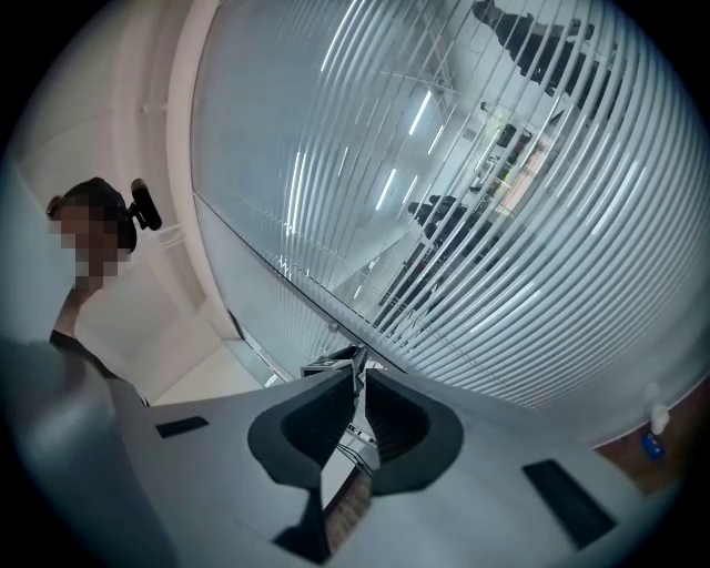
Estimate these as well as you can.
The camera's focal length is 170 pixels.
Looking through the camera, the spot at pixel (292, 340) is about 71cm away.
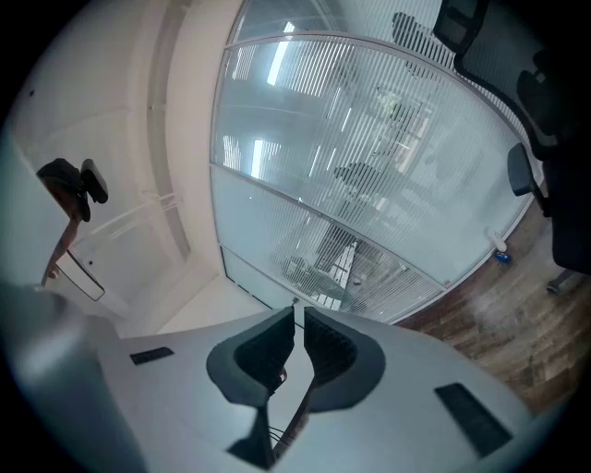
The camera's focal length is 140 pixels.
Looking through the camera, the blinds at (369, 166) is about 59cm away.
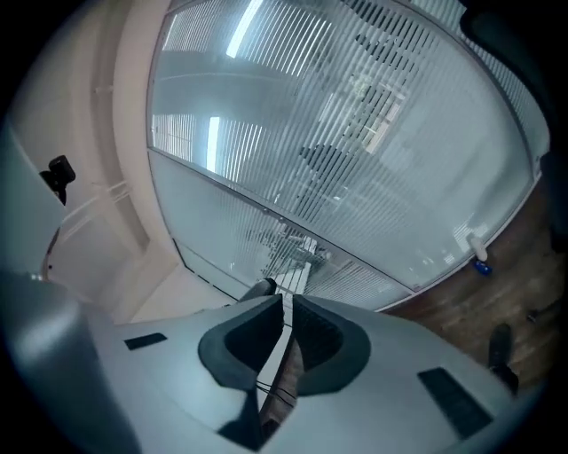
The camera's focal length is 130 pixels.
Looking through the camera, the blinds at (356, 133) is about 34cm away.
